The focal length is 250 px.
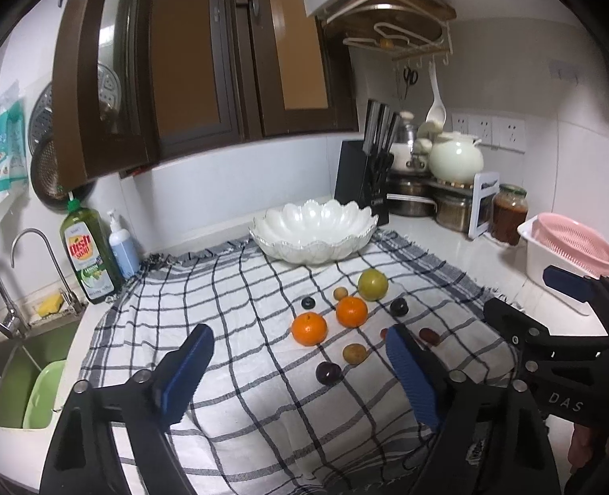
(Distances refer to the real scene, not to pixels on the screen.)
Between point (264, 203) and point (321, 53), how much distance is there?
22.81 inches

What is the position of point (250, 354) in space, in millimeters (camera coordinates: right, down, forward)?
(-70, 140, 294)

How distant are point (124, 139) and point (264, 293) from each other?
41.3cm

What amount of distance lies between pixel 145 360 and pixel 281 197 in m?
0.547

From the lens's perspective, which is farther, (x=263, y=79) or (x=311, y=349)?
(x=263, y=79)

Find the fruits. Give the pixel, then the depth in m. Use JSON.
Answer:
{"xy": [309, 329], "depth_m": 0.291}

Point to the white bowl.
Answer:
(314, 238)

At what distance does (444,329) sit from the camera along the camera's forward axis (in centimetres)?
28.8

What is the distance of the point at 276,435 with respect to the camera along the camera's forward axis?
18.8 centimetres

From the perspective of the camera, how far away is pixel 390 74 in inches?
25.76

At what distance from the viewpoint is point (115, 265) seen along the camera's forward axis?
45.7cm

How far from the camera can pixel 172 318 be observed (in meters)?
0.371

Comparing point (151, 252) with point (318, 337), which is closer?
point (318, 337)

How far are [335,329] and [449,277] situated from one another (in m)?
0.242

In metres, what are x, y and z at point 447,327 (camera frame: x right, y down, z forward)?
(0.203, 0.109, 0.290)

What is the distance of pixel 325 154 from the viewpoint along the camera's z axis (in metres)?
0.709

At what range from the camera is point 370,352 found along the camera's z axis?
0.275 meters

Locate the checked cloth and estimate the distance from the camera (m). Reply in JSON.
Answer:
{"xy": [231, 308], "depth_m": 0.388}

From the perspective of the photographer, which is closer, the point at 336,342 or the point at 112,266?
the point at 336,342

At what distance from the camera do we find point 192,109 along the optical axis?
0.613 metres
